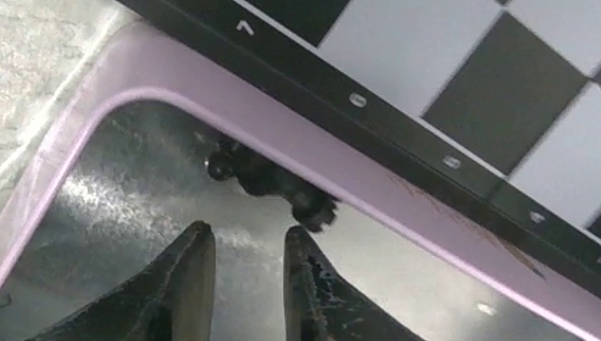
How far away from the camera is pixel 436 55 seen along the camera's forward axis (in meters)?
0.15

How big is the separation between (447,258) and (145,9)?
8.1 cm

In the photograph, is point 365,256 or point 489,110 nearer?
point 489,110

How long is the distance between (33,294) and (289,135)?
9.1 cm

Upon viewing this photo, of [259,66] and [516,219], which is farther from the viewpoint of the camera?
[516,219]

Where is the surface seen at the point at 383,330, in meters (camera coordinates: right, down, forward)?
(0.011, 0.021, 0.085)

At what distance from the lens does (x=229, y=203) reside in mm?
167

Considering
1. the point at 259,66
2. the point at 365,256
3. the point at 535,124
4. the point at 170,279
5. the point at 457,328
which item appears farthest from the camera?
the point at 457,328

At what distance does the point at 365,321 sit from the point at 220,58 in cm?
7.2

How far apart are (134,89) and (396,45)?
0.07m

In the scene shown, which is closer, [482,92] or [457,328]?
[482,92]

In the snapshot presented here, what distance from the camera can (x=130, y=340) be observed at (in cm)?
7.8

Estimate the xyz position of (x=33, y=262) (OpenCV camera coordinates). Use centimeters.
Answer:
(-7.1, 2.4, 16.1)

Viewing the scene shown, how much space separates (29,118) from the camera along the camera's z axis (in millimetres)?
150

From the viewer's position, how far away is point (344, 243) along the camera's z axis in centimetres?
18.1

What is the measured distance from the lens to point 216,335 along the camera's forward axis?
0.19 m

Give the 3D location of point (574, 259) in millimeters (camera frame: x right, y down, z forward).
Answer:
(79, 26, 184)

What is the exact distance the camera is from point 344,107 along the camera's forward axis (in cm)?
14.7

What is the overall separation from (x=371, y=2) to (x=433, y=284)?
3.75 inches

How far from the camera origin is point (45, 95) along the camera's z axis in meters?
0.15

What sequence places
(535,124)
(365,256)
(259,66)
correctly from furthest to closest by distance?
(365,256) → (535,124) → (259,66)

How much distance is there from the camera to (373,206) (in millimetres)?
121

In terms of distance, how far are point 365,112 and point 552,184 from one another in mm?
59
